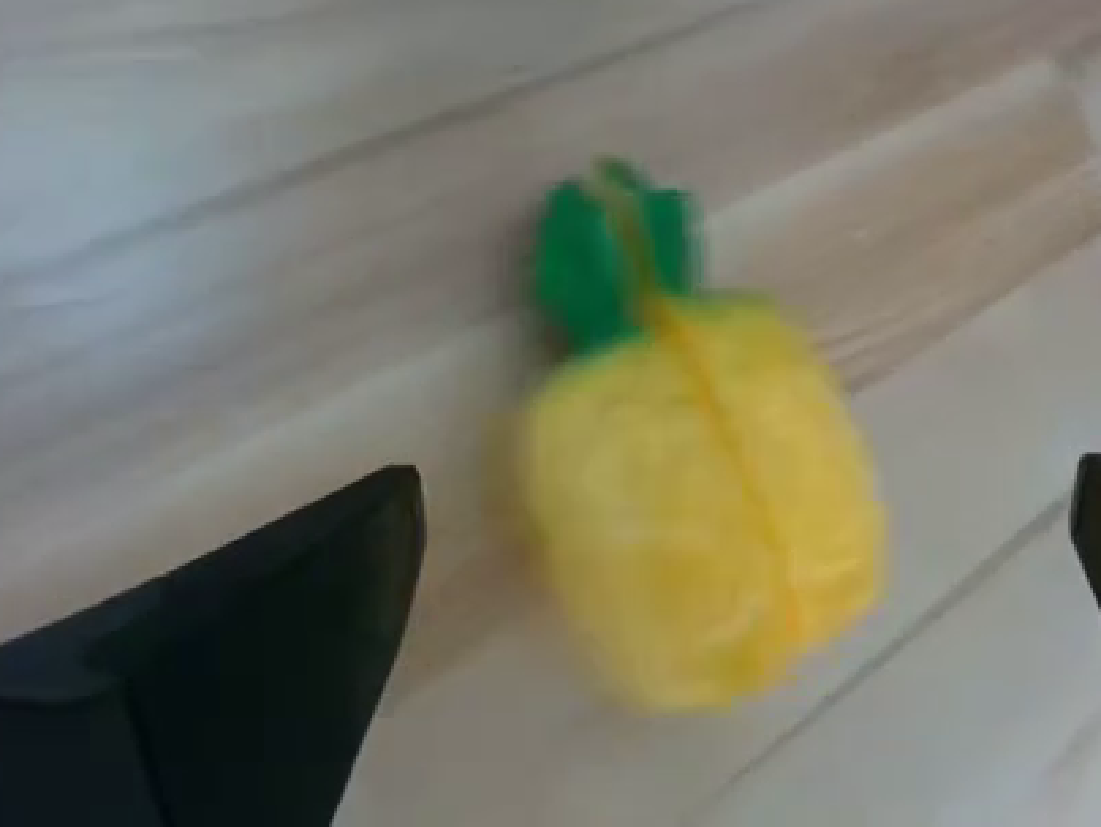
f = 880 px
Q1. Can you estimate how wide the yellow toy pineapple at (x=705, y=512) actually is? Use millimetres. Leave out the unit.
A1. 43

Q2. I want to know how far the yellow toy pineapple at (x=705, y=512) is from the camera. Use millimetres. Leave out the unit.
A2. 109

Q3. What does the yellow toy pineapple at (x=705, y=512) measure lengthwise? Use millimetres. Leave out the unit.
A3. 76

